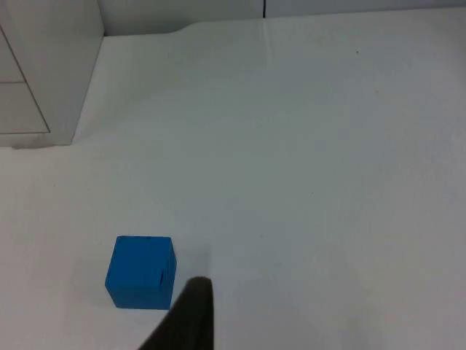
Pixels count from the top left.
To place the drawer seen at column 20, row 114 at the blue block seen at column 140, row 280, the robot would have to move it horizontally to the right in the image.
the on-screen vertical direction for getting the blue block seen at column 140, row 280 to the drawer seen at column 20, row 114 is up
